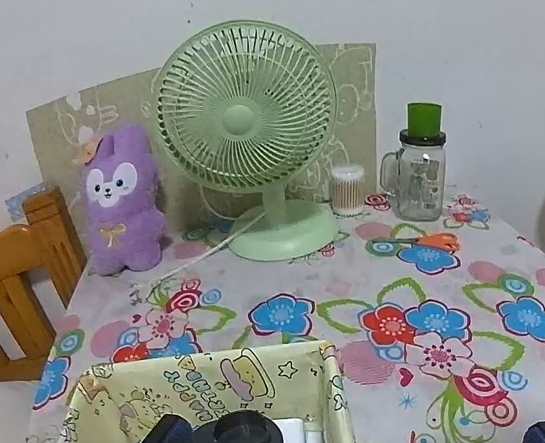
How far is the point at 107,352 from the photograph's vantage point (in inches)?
17.14

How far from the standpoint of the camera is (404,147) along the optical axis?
22.90 inches

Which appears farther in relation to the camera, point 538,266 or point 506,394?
point 538,266

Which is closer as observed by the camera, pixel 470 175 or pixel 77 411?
pixel 77 411

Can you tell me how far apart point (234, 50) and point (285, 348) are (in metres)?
0.319

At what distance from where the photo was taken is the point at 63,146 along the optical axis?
1.996 ft

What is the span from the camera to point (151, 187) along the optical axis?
592 mm

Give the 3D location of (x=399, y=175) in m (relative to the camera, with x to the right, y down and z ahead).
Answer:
(0.194, -0.077, 0.599)

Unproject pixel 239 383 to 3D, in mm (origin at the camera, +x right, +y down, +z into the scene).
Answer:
(-27, 115, 269)

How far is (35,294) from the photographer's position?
0.688 metres

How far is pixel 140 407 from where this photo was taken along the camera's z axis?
279 mm

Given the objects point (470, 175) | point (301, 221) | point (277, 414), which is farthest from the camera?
point (470, 175)

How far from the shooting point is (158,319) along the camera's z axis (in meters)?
0.476

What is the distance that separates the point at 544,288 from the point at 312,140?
0.346 m

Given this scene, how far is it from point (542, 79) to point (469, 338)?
2.109 ft

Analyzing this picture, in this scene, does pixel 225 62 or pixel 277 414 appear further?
pixel 225 62

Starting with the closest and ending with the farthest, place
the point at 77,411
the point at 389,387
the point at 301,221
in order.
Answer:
the point at 77,411 < the point at 389,387 < the point at 301,221

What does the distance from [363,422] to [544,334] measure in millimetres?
230

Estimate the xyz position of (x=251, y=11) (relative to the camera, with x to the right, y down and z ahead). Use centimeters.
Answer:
(-4.9, -33.9, 57.5)

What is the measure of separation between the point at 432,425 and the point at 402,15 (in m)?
0.631

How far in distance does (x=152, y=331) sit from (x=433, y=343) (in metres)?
0.325

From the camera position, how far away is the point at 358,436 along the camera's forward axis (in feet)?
0.927

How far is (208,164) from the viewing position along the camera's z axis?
47.0cm
